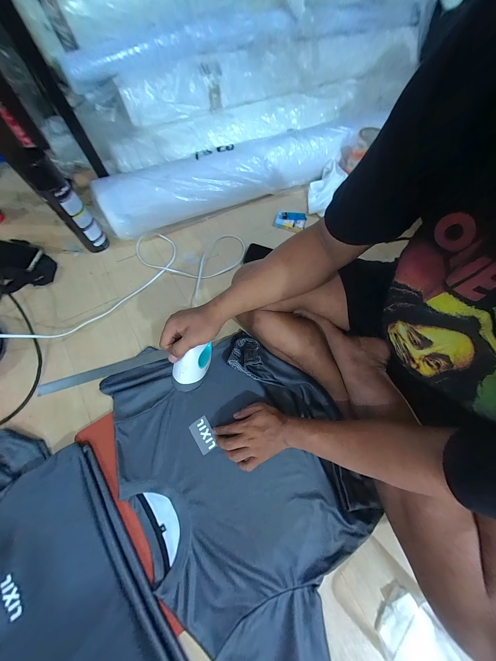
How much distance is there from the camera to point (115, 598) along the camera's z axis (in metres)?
0.367

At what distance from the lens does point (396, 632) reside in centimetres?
35.6

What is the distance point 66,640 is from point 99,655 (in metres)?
0.060

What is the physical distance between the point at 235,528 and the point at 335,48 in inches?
55.02

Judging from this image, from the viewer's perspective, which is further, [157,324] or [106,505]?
[157,324]

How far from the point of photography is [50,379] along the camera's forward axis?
50.4cm

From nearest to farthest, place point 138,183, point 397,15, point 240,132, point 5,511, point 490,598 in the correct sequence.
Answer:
point 490,598 → point 5,511 → point 138,183 → point 240,132 → point 397,15

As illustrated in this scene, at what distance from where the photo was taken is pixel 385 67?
0.805 m

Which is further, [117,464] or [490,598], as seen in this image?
[117,464]

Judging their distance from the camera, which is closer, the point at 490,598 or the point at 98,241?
the point at 490,598

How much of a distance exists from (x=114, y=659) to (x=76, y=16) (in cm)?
125.4

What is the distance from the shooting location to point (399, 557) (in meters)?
0.409

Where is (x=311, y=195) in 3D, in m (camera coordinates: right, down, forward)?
(0.221, -0.475, 0.758)

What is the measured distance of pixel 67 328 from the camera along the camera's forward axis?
21.36 inches

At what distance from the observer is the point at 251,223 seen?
71.5cm

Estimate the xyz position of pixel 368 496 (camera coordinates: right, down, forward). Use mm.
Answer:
(243, 335, 435)

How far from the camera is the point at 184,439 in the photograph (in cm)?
45.9

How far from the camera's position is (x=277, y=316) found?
1.461 feet

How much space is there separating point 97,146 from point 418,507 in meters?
1.038

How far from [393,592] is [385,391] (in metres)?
0.354

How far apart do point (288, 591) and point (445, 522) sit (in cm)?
28.8

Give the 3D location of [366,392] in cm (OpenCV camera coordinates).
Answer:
(22.4, 11.8, 41.0)

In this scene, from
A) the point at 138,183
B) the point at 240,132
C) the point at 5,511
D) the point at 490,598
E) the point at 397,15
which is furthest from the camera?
the point at 397,15
